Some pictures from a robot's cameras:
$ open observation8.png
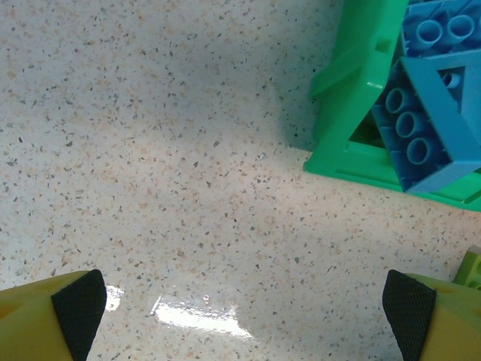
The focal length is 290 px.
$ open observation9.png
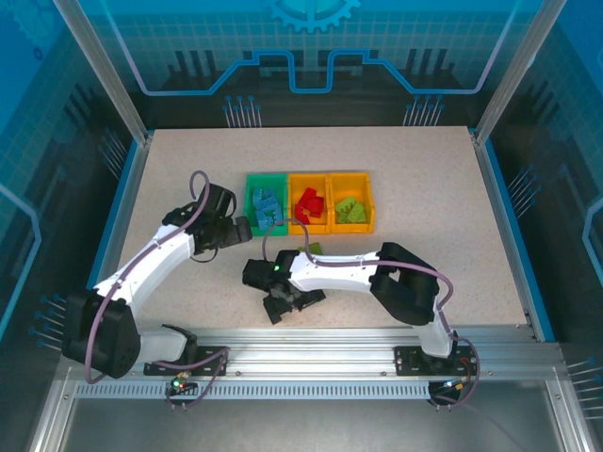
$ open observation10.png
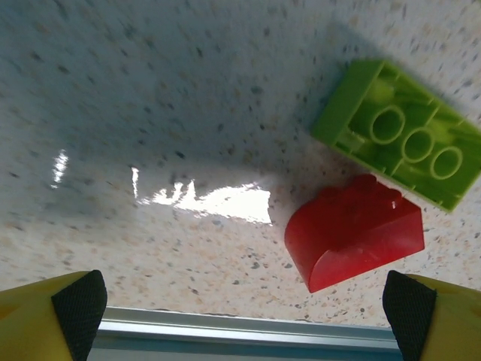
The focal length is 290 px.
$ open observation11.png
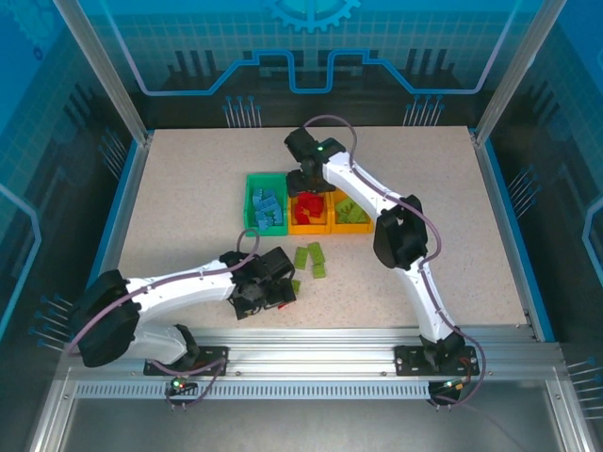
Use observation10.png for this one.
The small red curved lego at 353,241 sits 0.104 meters from the camera.
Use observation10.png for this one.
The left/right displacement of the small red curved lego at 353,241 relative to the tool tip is 0.039 meters right.
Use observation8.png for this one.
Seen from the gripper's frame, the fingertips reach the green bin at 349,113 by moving 0.048 meters right, 0.039 meters up and 0.067 meters forward.
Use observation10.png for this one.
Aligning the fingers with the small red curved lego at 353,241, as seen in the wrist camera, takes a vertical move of 0.006 meters up.
